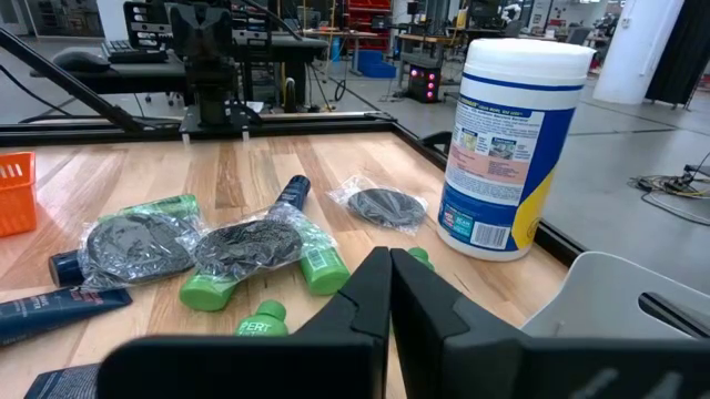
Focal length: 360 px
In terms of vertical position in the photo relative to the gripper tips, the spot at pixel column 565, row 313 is further down.
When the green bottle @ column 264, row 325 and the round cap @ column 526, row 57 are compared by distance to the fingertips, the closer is the green bottle.
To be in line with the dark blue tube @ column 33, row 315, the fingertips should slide 247 millimeters to the left.
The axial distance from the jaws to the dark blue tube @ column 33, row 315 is 119 millimeters.
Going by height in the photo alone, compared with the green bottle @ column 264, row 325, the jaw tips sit higher.
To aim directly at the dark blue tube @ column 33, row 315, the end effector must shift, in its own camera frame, down.
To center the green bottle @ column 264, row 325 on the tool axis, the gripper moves 75 millimeters to the left and 116 millimeters down.
